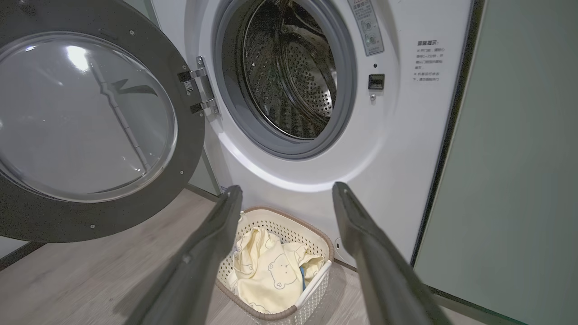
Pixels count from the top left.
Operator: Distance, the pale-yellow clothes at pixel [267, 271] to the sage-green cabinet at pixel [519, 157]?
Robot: About 48.5 centimeters.
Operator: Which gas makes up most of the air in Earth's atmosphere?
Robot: Nitrogen
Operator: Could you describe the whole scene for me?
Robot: A white front-loading washing machine stands with its round door swung open to the left, showing the metal drum inside. Below it, a light plastic basket holding pale-yellow fabric sits on a wood-look floor. Two dark gripper fingers reach in from the bottom of the view, and a pale green panel stands on the right.
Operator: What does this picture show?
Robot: It shows a robot gripper in front of an open washing machine with a basket of pale-yellow laundry on the floor.
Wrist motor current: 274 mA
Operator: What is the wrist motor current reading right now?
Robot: 274 mA
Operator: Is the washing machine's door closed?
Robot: No, the door is wide open.
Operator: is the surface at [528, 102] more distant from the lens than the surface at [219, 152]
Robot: No.
